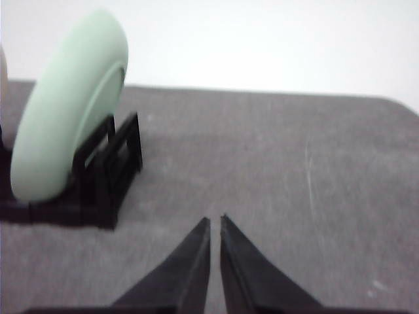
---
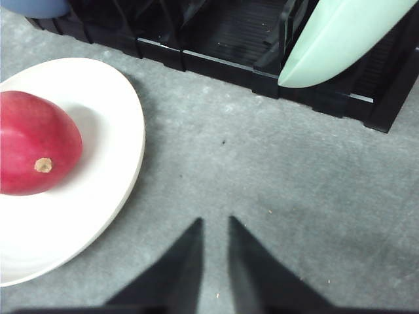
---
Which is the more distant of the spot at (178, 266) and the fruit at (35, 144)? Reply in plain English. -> the fruit at (35, 144)
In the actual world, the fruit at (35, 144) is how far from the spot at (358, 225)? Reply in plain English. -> Roughly 21.7 centimetres in a straight line.
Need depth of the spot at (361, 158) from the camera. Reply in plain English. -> Somewhere near 20.5 centimetres.
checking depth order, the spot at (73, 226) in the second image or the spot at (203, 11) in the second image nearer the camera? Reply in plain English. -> The spot at (73, 226) in the second image, it seems.
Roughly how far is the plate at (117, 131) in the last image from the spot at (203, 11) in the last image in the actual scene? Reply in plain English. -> Just about 13.5 centimetres.
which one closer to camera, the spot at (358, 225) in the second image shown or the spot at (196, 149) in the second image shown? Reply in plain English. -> It's the spot at (358, 225) in the second image shown.
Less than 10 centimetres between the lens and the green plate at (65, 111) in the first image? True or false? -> False.
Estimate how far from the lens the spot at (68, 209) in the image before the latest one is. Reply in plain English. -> About 28.9 centimetres.
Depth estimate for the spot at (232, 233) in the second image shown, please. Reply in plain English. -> 11.5 centimetres, roughly.
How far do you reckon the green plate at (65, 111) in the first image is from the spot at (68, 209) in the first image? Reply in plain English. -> The distance is about 11.3 centimetres.
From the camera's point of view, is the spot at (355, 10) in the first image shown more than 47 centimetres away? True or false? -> True.
